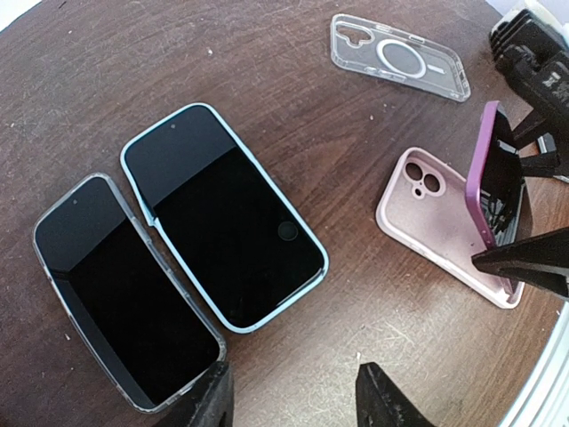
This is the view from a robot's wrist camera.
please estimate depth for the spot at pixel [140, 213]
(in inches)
7.0
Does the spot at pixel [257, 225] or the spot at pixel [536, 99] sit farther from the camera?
spot at pixel [257, 225]
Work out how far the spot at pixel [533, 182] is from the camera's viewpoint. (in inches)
9.8
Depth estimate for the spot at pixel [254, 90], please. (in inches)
8.7
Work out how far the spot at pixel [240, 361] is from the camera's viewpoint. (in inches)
6.6
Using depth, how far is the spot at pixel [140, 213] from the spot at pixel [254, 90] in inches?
5.1
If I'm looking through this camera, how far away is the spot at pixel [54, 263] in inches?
6.1
